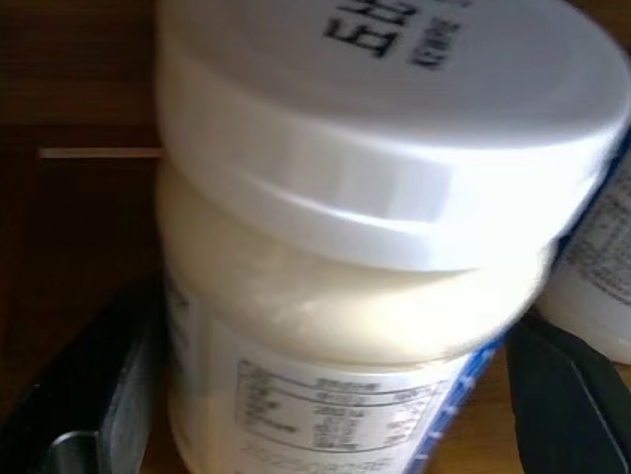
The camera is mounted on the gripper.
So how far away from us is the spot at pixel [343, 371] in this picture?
In camera coordinates, the spot at pixel [343, 371] has a depth of 7.6 centimeters.
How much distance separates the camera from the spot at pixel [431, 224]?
In camera coordinates, the spot at pixel [431, 224] has a depth of 6.1 centimeters.
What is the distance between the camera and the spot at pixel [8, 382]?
The spot at pixel [8, 382] sits 13.8 centimeters from the camera.
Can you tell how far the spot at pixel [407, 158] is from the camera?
The estimated depth of the spot at pixel [407, 158] from the camera is 5.7 centimeters.
